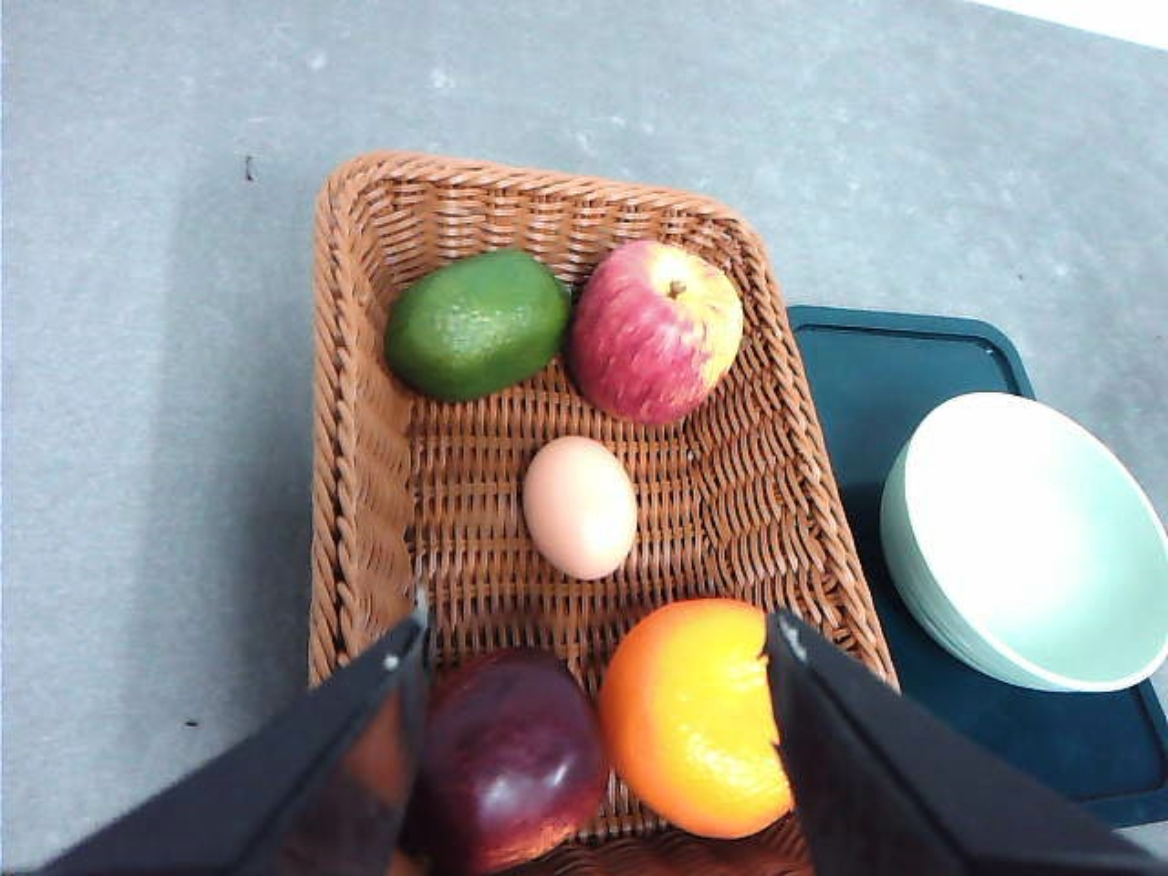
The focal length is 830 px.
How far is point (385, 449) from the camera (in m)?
0.31
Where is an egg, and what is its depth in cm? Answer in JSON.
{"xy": [579, 510], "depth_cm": 31.1}
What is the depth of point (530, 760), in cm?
24.2
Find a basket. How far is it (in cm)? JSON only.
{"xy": [367, 458], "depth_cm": 29.4}
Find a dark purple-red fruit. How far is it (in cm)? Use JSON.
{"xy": [513, 763], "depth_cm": 24.0}
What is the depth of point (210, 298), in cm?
35.8
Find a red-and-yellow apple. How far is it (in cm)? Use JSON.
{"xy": [656, 329], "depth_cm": 32.4}
